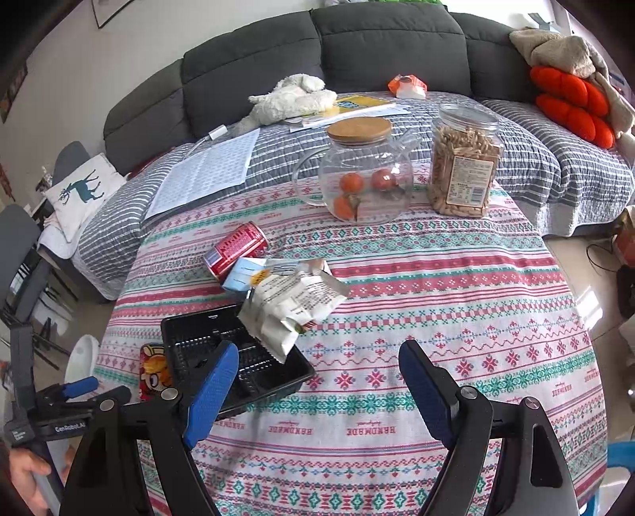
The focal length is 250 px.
Want the red snack bag at (153,369) closer to the image centre? Push it from which side, left or right?
=> Left
Is a rightward sweep from the image centre the one that risks meeting the red snack bag at (153,369)?
=> No
